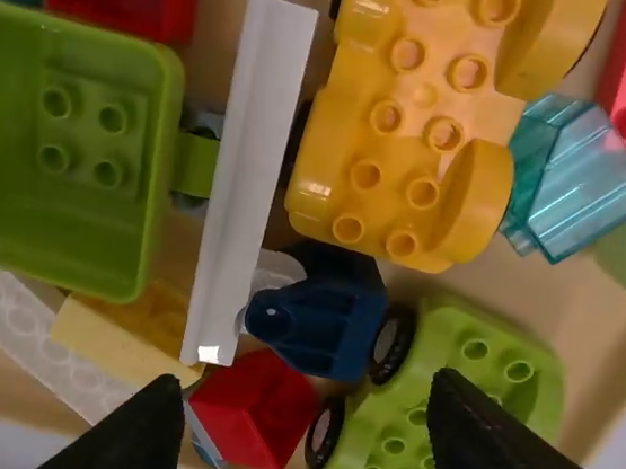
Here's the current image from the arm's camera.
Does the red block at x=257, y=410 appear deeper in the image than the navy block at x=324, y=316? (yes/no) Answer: yes
